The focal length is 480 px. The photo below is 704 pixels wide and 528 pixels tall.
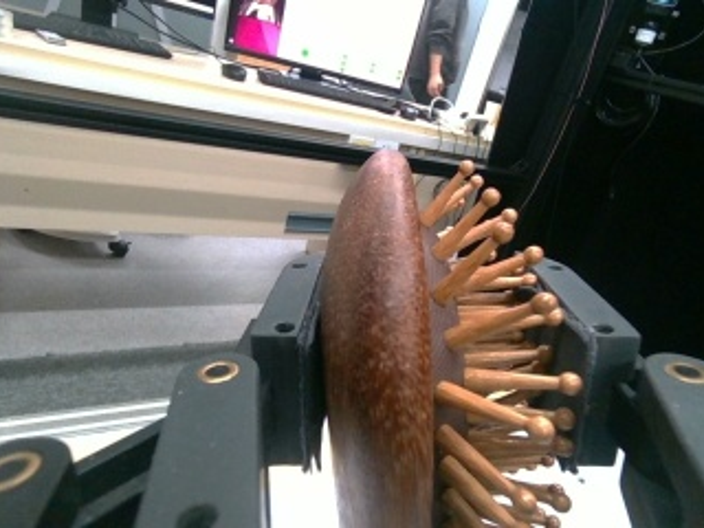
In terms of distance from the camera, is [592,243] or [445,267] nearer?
[445,267]

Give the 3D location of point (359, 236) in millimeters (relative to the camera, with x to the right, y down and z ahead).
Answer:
(1, -5, 81)

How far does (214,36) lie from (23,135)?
0.64m

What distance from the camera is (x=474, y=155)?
5.142 feet

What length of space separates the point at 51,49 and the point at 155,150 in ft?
0.93

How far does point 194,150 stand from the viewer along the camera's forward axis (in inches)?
48.70

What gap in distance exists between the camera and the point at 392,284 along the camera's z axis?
73mm

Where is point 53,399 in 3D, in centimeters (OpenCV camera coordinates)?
(-70.8, 32.2, 116.3)

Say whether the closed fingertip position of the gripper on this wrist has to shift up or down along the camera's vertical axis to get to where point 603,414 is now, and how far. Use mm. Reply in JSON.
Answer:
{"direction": "down", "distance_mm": 18}

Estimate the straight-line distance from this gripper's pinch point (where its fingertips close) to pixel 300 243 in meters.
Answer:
2.13

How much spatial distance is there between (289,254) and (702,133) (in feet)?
5.04

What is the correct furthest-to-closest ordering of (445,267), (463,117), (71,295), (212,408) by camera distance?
(463,117) > (71,295) > (445,267) > (212,408)

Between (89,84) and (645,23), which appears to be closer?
(89,84)

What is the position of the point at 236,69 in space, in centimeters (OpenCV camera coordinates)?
(-31.6, -53.6, 132.7)

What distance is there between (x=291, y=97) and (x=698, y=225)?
1.07 m

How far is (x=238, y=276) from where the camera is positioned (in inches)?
72.84

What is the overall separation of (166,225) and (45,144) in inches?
13.09

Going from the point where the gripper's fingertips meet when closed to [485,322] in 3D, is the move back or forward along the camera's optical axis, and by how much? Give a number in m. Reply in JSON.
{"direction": "back", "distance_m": 0.024}

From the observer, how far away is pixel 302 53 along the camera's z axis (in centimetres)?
154.8

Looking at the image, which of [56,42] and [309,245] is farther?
[309,245]

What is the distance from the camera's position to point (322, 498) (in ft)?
1.19

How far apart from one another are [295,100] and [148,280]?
33.23 inches

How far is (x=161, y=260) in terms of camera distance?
1.82 m

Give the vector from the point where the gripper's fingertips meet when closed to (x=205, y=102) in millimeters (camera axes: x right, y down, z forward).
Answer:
(-361, -391, 1036)

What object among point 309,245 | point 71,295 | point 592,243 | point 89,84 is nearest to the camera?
point 89,84

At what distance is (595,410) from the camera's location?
78mm

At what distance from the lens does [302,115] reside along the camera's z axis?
4.155ft
